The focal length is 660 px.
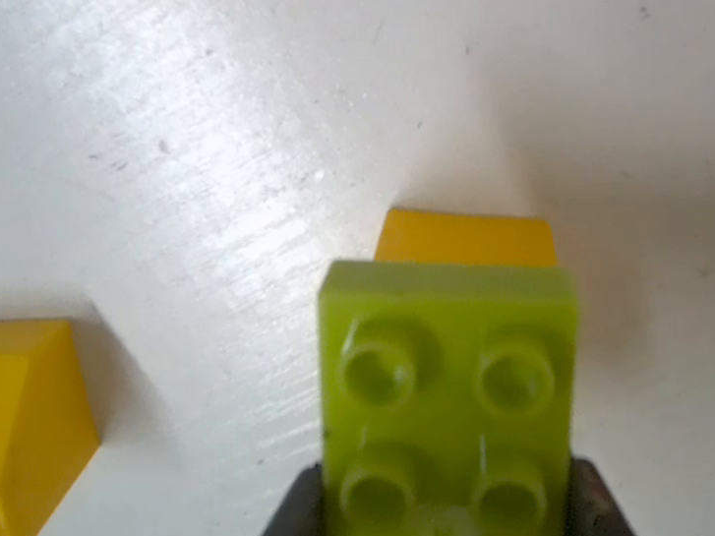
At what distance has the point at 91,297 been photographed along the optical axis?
148 millimetres

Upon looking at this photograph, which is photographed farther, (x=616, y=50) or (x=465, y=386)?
(x=616, y=50)

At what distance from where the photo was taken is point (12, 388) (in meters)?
0.141

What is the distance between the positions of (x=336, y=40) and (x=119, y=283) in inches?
2.64

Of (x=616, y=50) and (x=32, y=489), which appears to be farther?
(x=32, y=489)

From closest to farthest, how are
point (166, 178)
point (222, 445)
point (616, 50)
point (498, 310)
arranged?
1. point (498, 310)
2. point (616, 50)
3. point (166, 178)
4. point (222, 445)

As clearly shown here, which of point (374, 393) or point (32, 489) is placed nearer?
point (374, 393)

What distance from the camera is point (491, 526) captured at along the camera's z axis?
8.8 centimetres

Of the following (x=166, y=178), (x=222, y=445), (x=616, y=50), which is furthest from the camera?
(x=222, y=445)

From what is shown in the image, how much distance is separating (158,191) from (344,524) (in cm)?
7.2

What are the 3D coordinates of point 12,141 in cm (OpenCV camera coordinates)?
(-6.6, -2.4, 13.3)

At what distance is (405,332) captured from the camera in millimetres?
83

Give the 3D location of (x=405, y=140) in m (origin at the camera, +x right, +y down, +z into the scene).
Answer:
(0.010, -0.023, 0.123)

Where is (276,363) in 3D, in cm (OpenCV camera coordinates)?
(-1.6, 1.8, 15.0)

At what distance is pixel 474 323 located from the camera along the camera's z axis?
82mm

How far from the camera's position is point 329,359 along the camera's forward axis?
3.40 inches

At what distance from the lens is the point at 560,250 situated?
5.12 inches

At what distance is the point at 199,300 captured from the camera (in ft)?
0.477

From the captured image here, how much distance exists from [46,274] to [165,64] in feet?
0.168

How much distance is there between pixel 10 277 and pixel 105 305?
0.78 inches

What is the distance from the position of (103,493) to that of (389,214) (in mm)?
95

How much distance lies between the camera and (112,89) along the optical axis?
126mm
